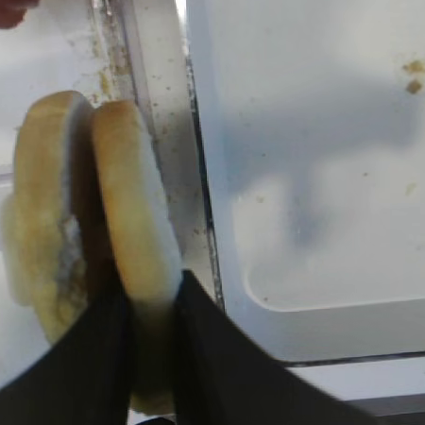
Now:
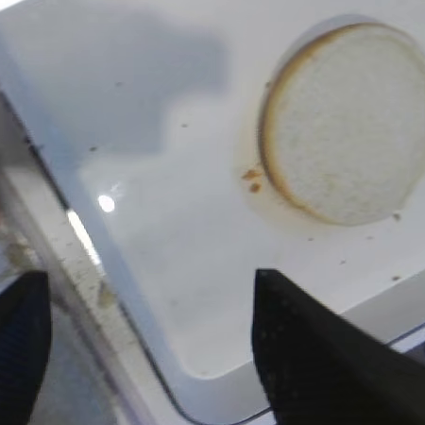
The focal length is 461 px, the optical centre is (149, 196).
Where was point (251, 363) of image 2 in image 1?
[327, 311]
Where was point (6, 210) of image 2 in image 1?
[116, 23]
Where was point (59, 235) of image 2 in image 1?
[161, 74]
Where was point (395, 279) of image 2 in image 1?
out of view
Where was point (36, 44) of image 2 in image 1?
out of view
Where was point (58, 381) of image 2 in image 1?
hidden
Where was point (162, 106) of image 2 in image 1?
out of view
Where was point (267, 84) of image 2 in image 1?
out of view
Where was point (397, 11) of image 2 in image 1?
out of view
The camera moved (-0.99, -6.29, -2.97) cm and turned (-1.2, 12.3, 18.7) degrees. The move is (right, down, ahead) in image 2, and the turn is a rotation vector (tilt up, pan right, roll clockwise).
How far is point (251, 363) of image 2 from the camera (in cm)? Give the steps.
In image 1: (327, 311)
Lens distortion: small
With the camera's turn undone = (327, 311) rotated by (1.2, -12.3, -18.7) degrees = (245, 251)
Parallax in y = 251 - 363 = -112 px
Pixels from centre = 251 - 196 = 55 px
Depth = (focal length * move down - pixels from centre * move ahead) / parallax = (461 * (-6.29) - 55 * (-2.97)) / (-112) = (-2899.69 - (-163.35)) / (-112) = -2736.34 / (-112) = 24.4 cm
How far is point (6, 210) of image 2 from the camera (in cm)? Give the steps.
In image 1: (116, 23)
Lens distortion: small
With the camera's turn undone = (116, 23) rotated by (1.2, -12.3, -18.7) degrees = (-46, 40)
Parallax in y = 40 - 210 = -170 px
Pixels from centre = 40 - 196 = -156 px
Depth = (focal length * move down - pixels from centre * move ahead) / parallax = (461 * (-6.29) - (-156) * (-2.97)) / (-170) = (-2899.69 - 463.32) / (-170) = -3363.01 / (-170) = 19.8 cm
